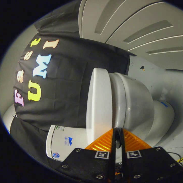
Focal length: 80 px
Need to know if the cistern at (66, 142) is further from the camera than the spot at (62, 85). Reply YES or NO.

NO

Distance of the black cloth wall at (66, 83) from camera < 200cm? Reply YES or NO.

YES

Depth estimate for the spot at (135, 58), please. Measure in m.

0.715m from the camera.

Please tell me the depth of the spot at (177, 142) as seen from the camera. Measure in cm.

About 16.2cm.

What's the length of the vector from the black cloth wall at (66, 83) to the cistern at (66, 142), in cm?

Straight line: 78.6cm.

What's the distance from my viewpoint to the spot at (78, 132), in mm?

Somewhere near 448mm.

